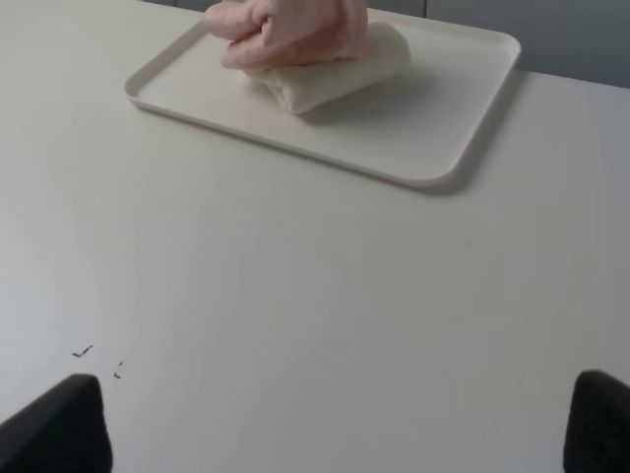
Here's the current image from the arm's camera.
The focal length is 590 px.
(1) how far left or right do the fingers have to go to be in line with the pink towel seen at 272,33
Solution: Left: 3.7 cm.
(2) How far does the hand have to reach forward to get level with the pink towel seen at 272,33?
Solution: 42.5 cm.
